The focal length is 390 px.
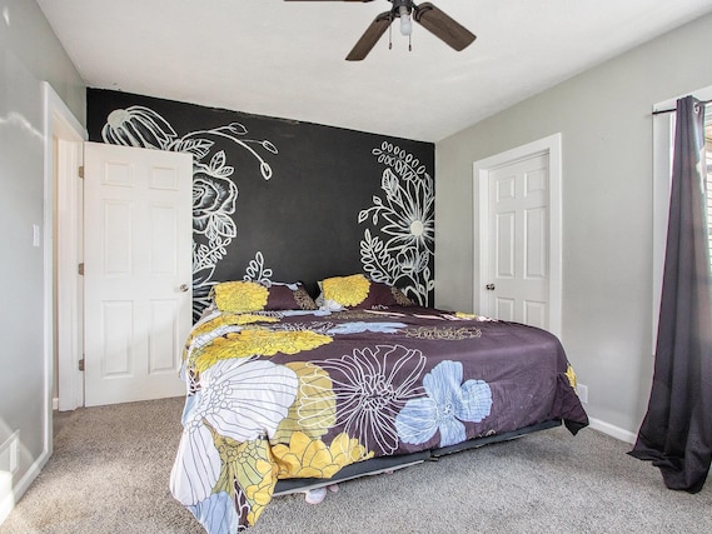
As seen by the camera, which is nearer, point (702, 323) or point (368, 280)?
point (702, 323)

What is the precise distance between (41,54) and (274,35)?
4.06 feet

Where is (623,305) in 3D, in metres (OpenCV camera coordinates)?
(1.69, 0.24, 2.46)

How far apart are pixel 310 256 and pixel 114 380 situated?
1.87 meters

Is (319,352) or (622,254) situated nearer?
(319,352)

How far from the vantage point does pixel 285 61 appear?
2639mm

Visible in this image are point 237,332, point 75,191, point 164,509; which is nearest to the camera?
point 164,509

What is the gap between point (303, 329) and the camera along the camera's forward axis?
218 centimetres

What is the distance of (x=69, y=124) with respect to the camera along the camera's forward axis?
103 inches

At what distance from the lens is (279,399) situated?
1.53m

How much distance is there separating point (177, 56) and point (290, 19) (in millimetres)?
915

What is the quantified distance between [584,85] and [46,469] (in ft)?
13.0

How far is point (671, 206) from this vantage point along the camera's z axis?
2.09 metres

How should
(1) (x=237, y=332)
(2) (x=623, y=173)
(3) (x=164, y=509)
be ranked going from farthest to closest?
(2) (x=623, y=173), (1) (x=237, y=332), (3) (x=164, y=509)

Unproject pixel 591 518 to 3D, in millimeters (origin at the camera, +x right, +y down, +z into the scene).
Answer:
(971, 1038, 1614)

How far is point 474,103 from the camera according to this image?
326 cm

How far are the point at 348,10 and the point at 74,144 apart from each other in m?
2.25

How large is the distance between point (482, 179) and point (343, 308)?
5.78ft

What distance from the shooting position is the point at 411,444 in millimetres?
1765

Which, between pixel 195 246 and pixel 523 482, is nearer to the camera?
pixel 523 482

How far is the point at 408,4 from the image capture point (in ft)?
5.47

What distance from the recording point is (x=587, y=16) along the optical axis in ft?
6.95

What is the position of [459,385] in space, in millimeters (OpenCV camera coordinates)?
(498, 570, 1881)
